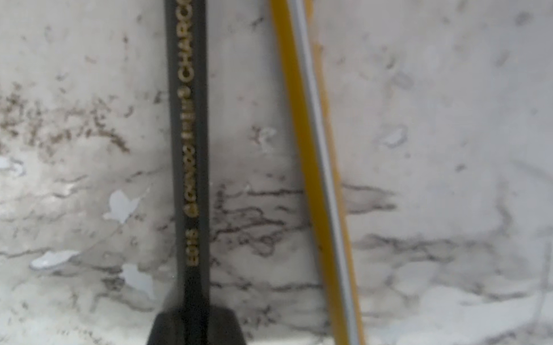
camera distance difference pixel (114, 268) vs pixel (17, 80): 2.4 centimeters.
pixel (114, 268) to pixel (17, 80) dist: 4.7 centimeters.
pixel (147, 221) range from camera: 8.4 centimeters.
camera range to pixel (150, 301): 9.5 centimeters.
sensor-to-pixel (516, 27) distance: 8.0 centimeters.
